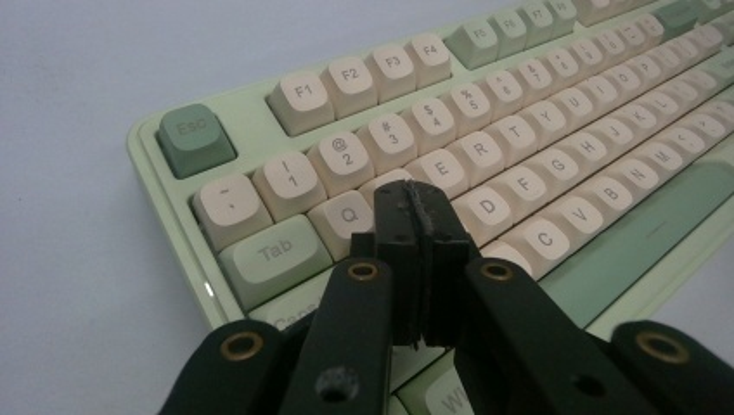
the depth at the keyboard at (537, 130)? 14.6 cm.
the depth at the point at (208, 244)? 10.7 cm.
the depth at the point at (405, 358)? 9.7 cm.
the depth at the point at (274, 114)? 13.3 cm.
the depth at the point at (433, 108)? 13.6 cm.
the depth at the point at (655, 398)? 5.0 cm.
